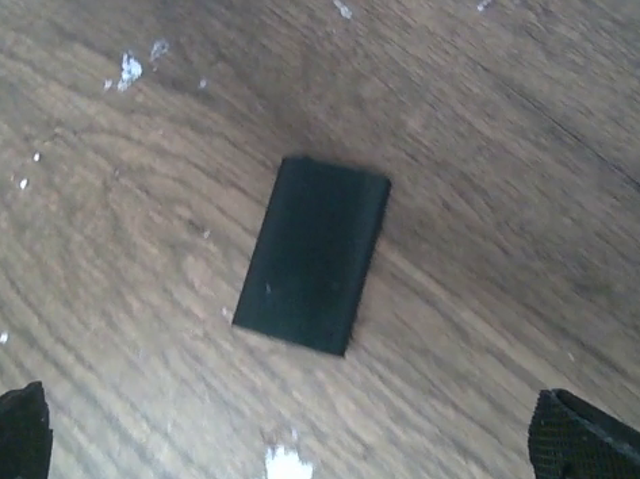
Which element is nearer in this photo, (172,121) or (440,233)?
(440,233)

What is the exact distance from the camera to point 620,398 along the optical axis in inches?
6.36

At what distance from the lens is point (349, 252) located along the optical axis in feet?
0.579

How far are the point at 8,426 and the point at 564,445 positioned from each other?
0.080 metres

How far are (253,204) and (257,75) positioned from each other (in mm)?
50

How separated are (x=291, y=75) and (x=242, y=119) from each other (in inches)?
0.96

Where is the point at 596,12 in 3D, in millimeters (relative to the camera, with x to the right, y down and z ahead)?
(92, -76, 177)

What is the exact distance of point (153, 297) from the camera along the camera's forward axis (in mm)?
192

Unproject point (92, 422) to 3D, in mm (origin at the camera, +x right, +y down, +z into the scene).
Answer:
(-84, 67, 191)

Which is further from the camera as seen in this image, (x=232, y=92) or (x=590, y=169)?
(x=232, y=92)

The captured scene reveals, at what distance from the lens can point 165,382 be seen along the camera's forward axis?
188 mm

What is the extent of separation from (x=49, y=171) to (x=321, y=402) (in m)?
0.140

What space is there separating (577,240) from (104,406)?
173 mm

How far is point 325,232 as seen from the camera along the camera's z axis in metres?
0.179

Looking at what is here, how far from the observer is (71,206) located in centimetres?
20.3

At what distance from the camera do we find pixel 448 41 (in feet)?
0.606

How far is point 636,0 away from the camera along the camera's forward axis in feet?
0.575

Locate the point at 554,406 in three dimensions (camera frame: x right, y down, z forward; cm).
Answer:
(3.6, 2.6, 8.3)

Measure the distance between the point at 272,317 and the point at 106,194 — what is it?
83 millimetres

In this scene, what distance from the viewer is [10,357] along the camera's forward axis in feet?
0.656

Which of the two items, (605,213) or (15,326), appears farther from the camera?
(15,326)
